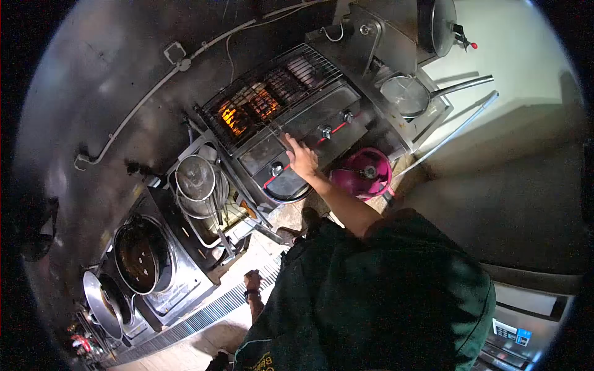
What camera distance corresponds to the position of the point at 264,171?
678mm

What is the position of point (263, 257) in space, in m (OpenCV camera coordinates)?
(-0.320, 0.559, 1.399)

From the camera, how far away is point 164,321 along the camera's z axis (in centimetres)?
58.2

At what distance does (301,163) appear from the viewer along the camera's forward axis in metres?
0.57

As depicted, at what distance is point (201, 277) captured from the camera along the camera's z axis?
0.67 metres

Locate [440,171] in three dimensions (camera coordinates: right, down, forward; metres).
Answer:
(1.179, -0.131, 1.340)

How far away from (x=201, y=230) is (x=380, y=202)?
1.31 m

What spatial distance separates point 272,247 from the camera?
4.606 ft

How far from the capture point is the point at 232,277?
1380 millimetres

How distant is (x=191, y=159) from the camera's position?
0.69 m

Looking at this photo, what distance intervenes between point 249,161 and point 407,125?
2.333ft

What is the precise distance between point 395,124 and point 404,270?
644 mm

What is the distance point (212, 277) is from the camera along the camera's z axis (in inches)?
28.00

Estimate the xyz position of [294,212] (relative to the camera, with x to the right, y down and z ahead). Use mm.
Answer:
(-75, 199, 1445)

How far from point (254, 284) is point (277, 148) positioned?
49.1 cm

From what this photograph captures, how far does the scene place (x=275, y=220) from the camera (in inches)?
55.66
